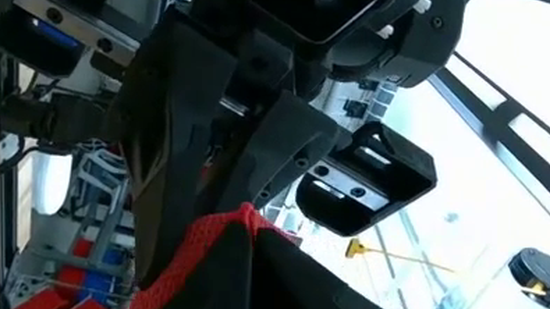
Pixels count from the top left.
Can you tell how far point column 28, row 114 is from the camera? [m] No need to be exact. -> Approximately 0.61 meters.
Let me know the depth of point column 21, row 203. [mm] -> Estimated at 804 millimeters.
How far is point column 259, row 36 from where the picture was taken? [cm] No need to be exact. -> Depth: 17 centimeters.
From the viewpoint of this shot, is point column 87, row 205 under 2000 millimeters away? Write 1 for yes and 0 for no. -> 0
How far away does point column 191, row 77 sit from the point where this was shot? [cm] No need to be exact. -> Maybe 14 centimeters.
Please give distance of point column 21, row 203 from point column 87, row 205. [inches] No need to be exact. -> Looks like 127 inches.
